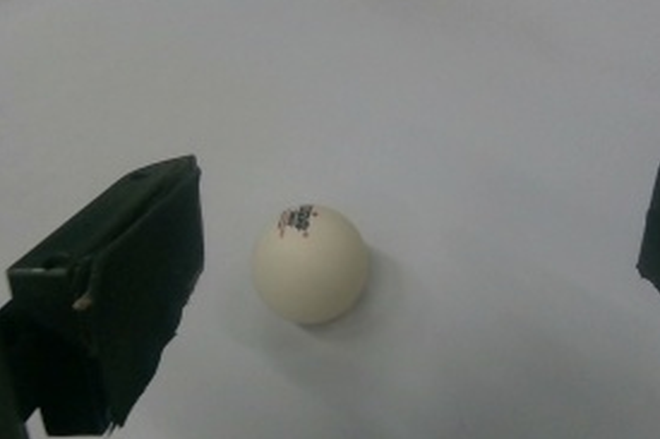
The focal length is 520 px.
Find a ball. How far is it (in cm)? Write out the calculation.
Pixel: (310, 265)
Endpoints: (270, 306), (352, 225)
Apparent size = √((352 − 270)² + (306 − 225)²) = 115 px
True size ≈ 3.7 cm
Distance = focal length × true size ÷ apparent size = 520 × 3.7 ÷ 115 = 16.7 cm
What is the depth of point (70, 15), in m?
0.35
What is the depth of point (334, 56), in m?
0.30
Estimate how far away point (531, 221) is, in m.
0.21
